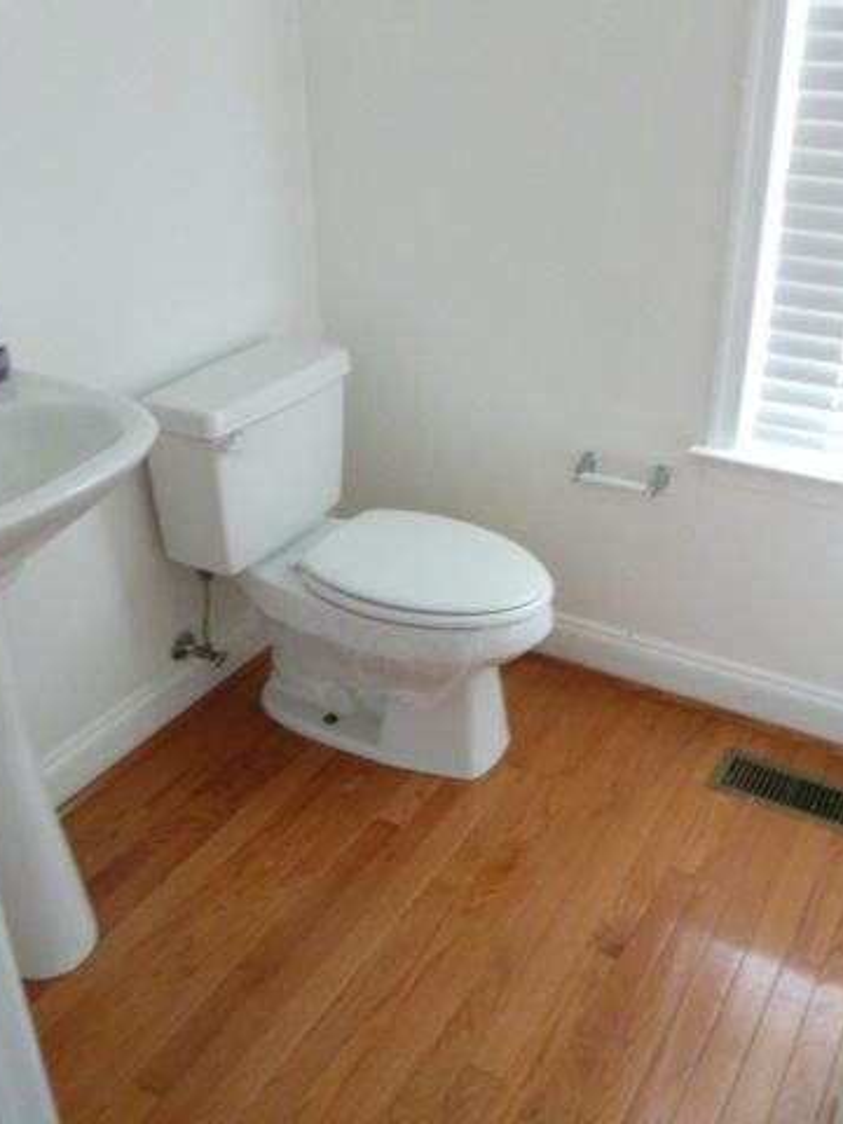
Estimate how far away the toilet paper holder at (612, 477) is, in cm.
216.9
